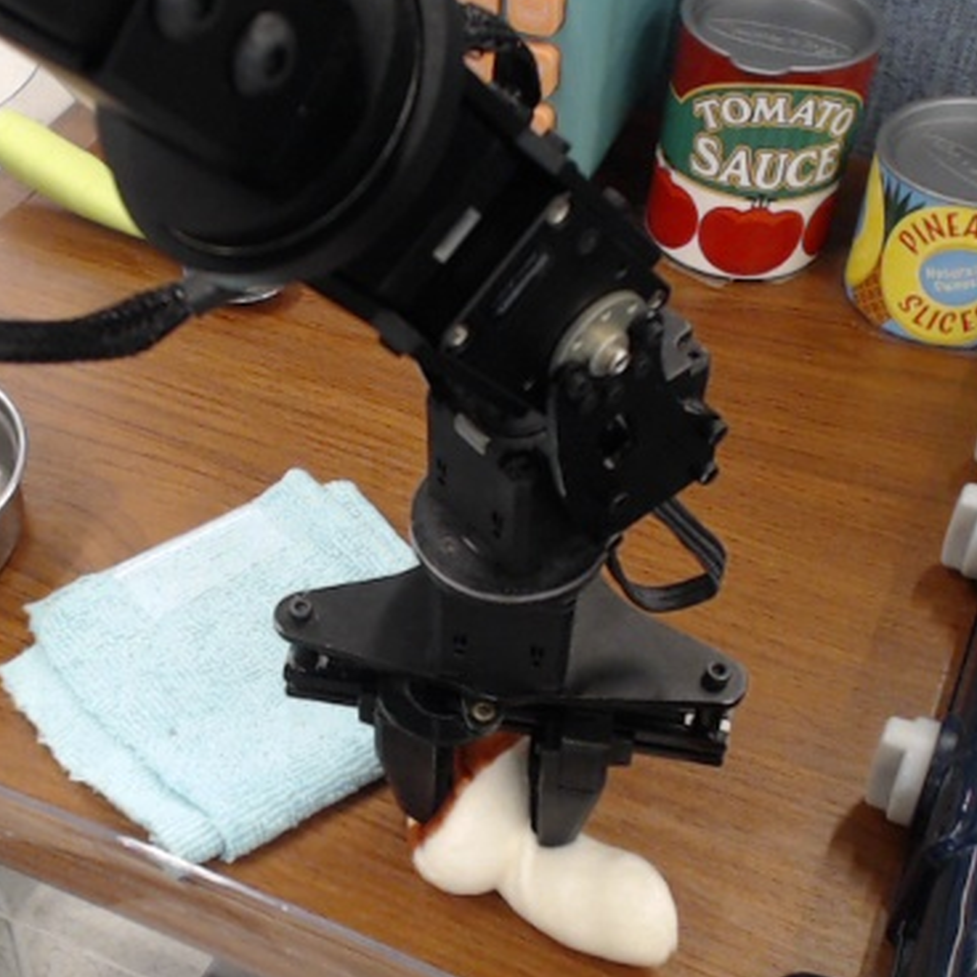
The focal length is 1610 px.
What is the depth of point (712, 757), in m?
0.360
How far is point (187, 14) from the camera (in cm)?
16.0
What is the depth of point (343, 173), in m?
0.181
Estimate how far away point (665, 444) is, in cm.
28.2
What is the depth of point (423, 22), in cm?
18.2
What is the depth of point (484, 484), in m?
0.289
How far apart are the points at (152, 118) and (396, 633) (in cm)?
19.6
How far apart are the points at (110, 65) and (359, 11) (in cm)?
3.5
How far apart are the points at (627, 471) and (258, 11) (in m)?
0.132
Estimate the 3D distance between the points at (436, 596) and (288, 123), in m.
0.154
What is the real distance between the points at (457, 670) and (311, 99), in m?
0.178
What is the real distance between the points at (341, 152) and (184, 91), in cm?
2.1
